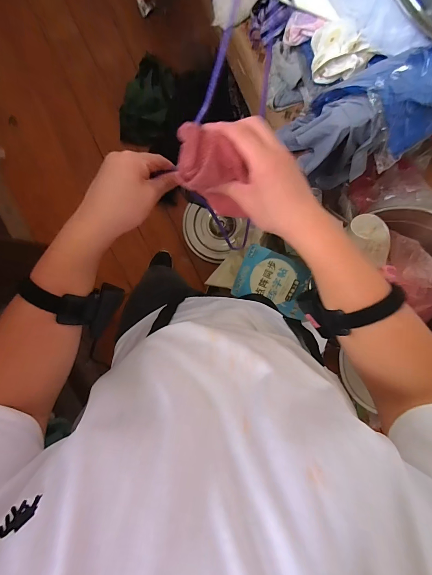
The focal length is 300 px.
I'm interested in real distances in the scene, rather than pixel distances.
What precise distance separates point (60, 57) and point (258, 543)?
1.882m

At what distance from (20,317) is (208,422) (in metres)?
0.234

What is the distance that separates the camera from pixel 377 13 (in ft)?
2.204

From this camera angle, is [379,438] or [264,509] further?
[379,438]

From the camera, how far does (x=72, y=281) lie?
1.155 ft

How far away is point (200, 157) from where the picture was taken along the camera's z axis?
0.334 m

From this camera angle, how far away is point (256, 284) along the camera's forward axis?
109.9 cm

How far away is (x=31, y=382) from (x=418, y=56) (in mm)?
941

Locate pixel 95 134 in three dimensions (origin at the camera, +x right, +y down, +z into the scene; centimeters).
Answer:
(-53.3, -67.9, 134.8)

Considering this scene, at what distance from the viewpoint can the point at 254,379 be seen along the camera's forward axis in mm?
297

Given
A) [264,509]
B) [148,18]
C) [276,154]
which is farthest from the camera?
[148,18]

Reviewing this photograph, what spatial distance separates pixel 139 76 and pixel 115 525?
1573mm

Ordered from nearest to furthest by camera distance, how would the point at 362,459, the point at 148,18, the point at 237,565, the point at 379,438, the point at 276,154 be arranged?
1. the point at 237,565
2. the point at 362,459
3. the point at 379,438
4. the point at 276,154
5. the point at 148,18

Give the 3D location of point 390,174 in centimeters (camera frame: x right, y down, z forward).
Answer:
(78.4, -50.8, 136.6)

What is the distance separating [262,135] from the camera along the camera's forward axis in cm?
34.2

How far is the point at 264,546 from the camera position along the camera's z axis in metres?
0.170

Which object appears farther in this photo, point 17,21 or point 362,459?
point 17,21

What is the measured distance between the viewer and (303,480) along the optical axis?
0.199 metres

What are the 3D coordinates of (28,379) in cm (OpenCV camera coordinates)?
(-21.2, 10.5, 34.4)

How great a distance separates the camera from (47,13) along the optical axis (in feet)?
4.617

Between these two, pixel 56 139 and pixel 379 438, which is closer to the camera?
pixel 379 438

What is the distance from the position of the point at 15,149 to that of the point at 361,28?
1437 mm

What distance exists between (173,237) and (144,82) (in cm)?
67.8
